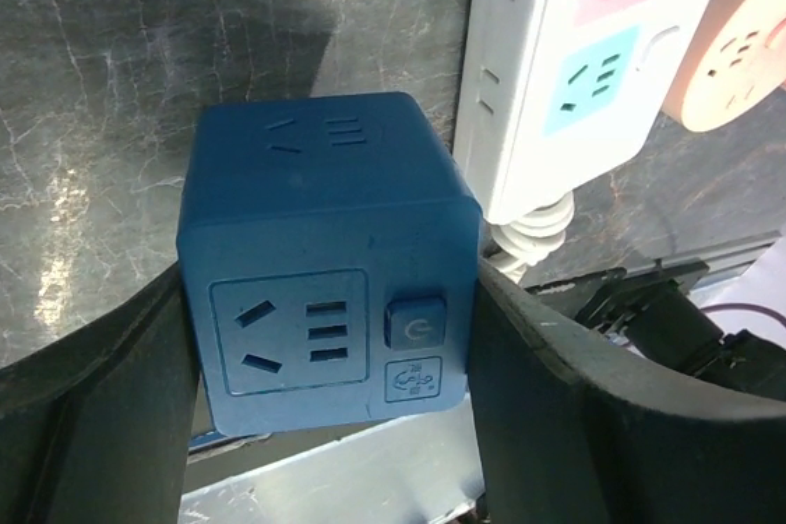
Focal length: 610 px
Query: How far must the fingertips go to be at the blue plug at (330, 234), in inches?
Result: Around 1.6 inches to the blue plug at (330, 234).
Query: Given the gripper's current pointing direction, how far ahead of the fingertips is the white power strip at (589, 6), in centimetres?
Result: 6.3 centimetres in the pointing direction.
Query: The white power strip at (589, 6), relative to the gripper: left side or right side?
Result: Should be right.
